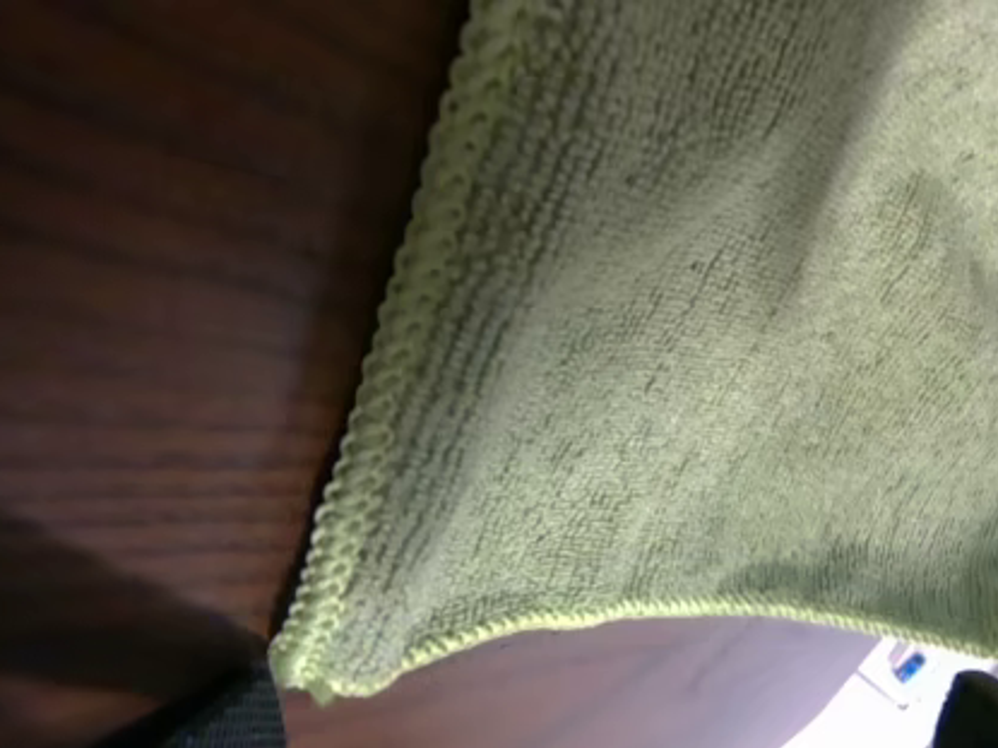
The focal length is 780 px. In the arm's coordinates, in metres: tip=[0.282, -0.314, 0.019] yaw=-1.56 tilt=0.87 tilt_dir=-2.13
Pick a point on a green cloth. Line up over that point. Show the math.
Green cloth: at (842, 352)
Spot straight below the gripper: (465, 580)
Error right in the picture ≈ 0.080 m
Error up in the picture ≈ -0.006 m (measured in the arm's xy plane; from this camera angle, the point appears above the landing spot)
Picture right, in the arm's axes = (cos(yaw), sin(yaw)) = (cos(-1.56), sin(-1.56)) = (0.011, -1.000)
Picture up, in the arm's axes = (-sin(yaw), cos(yaw)) = (1.000, 0.011)
Move = error right × picture right + error up × picture up = 0.080 × (0.011, -1.000) + (-0.006) × (1.000, 0.011) = (-0.005, -0.080) m
Target = tip + move = (0.282, -0.314) + (-0.005, -0.080) = (0.277, -0.394) m
Distance to move = √((-0.005)² + (-0.080)²) = 0.080 m
Already lined up (within 0.02 m)? 0.080 ≥ 0.02, so no
